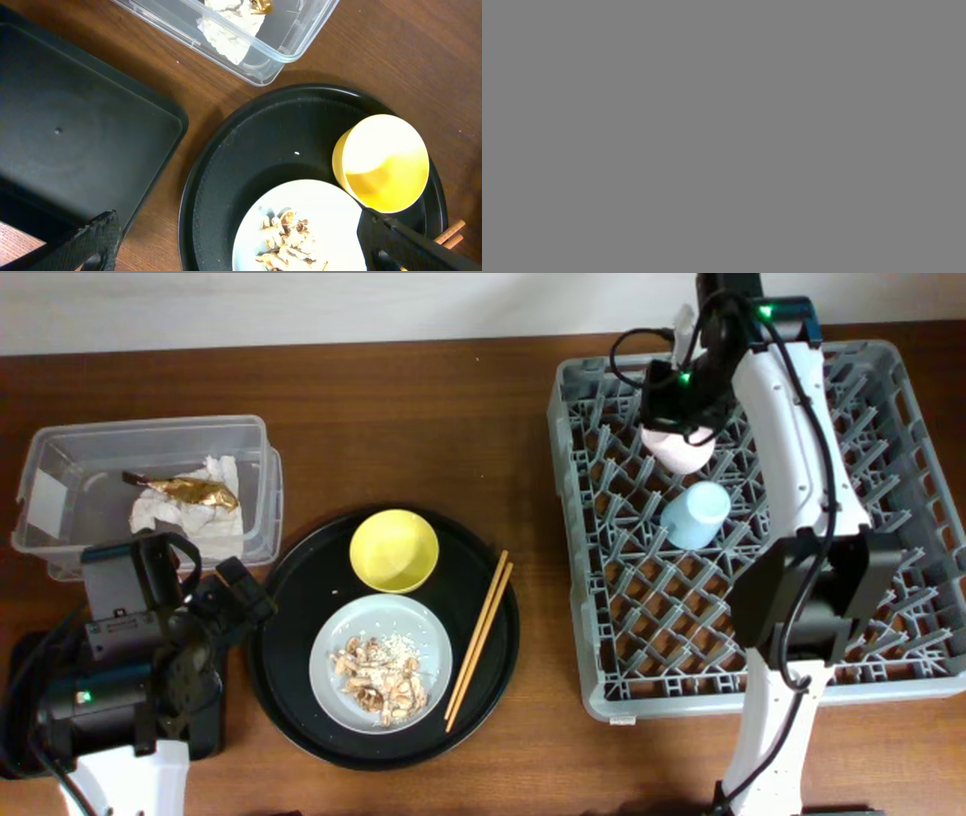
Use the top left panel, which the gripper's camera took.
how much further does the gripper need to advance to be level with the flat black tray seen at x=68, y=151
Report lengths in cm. That'd be 17.8 cm.
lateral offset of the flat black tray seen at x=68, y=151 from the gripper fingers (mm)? Best guess: 204 mm to the left.
